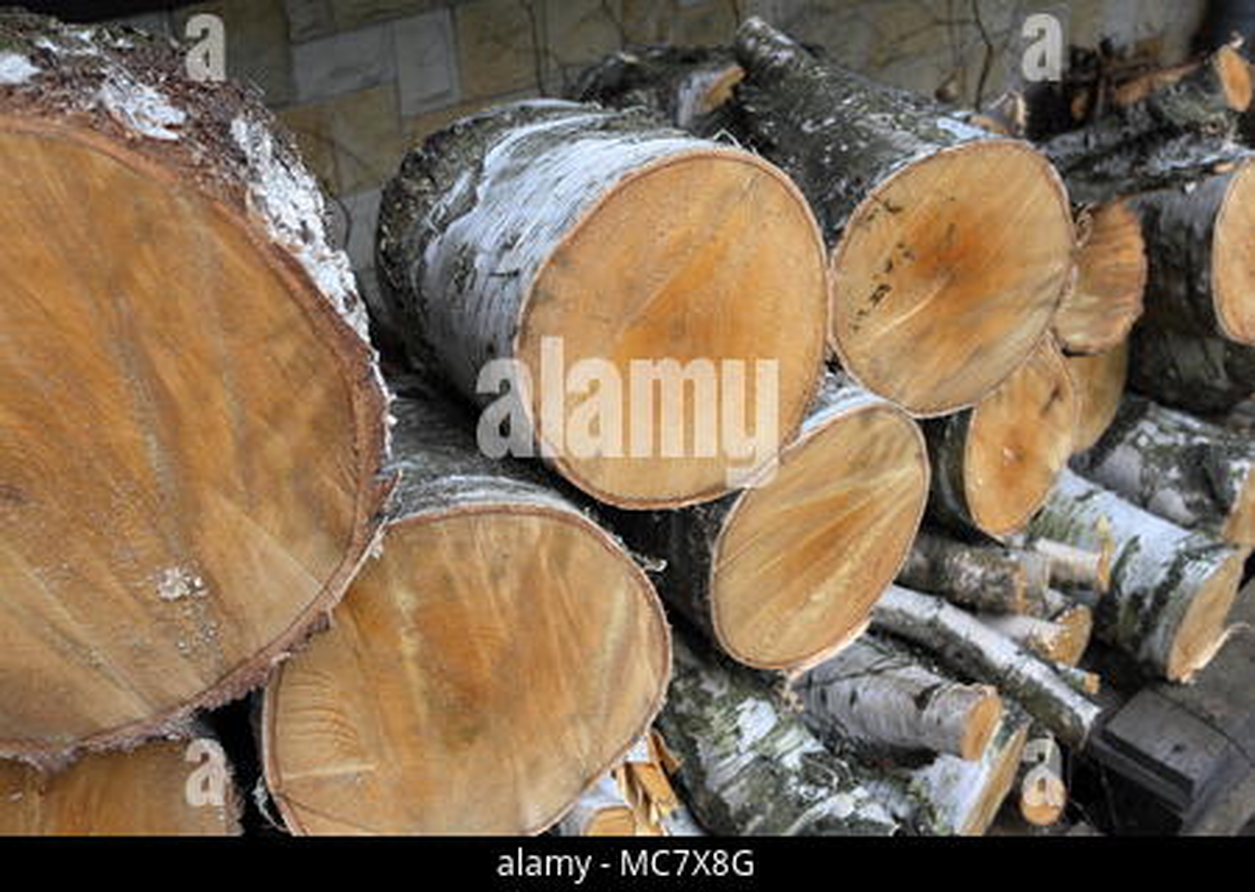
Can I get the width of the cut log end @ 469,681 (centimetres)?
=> Probably around 28.0 cm.
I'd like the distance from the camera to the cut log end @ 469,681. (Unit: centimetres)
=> Its depth is about 112.1 cm.
